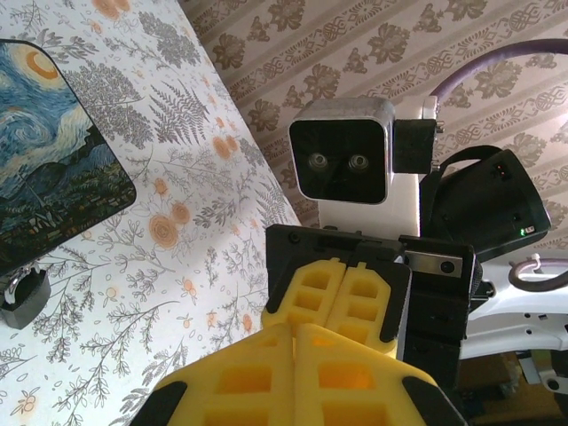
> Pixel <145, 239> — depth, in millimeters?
I'd estimate 355 mm.
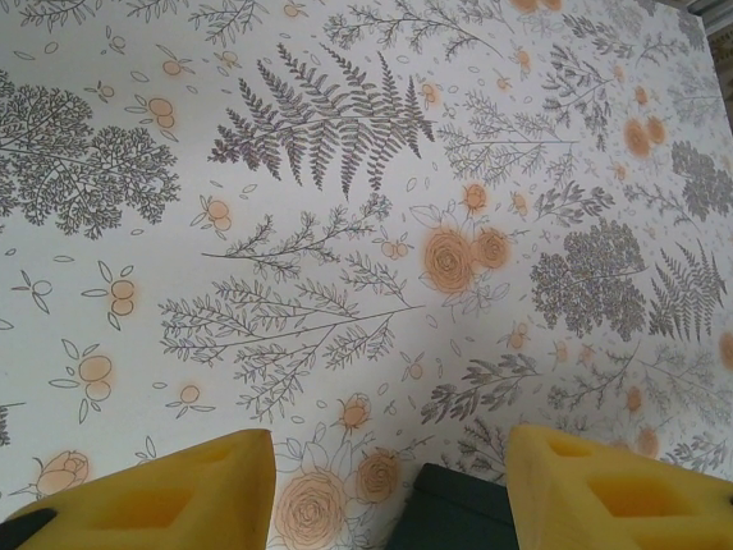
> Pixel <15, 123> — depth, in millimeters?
I'd estimate 227 mm.
